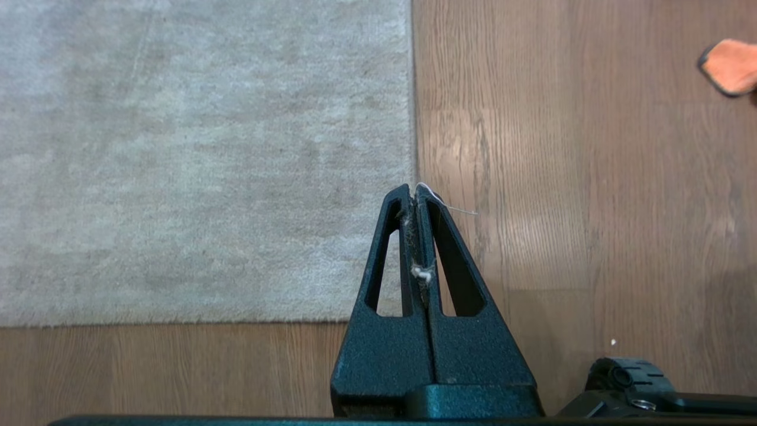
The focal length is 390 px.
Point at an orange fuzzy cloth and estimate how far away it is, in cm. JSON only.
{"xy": [729, 58], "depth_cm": 62.6}
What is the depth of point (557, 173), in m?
0.63
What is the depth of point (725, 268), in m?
0.60
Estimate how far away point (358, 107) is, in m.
0.63
